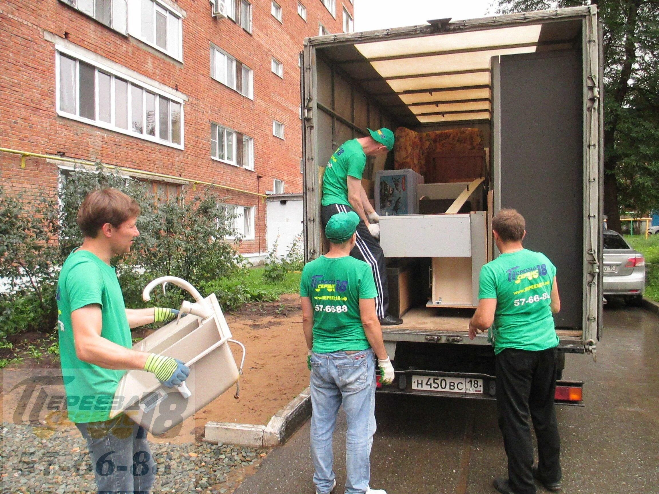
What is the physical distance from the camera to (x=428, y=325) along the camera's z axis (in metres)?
4.42

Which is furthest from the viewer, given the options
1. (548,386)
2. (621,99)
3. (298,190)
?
(298,190)

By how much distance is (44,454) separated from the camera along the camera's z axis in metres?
3.60

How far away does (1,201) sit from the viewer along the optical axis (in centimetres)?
585

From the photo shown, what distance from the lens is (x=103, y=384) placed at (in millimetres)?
2004

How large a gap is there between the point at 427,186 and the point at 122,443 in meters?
4.85

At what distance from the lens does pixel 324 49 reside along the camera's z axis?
16.1 feet

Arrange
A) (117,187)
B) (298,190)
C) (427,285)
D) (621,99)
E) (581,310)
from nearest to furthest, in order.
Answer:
(581,310) < (427,285) < (117,187) < (621,99) < (298,190)

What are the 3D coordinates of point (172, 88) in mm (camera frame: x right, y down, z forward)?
(-4765, -4826, 15617)

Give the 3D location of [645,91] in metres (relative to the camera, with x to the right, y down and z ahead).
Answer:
(8.69, -4.29, 14.15)

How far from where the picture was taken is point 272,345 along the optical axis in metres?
7.25

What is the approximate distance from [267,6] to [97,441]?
74.7 ft

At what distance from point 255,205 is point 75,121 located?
9.36m

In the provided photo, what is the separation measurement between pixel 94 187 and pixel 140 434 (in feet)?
16.3

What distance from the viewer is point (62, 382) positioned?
16.9 ft

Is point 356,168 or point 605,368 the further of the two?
point 605,368

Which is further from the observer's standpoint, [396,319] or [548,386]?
[396,319]

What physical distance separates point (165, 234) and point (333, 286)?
18.6ft

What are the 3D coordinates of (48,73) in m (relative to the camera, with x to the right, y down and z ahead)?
(-6.17, -3.80, 11.29)

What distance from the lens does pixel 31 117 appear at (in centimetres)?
1098

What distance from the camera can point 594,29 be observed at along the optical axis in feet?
12.0

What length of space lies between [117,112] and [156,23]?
3.58m

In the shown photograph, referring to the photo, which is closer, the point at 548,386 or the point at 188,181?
the point at 548,386
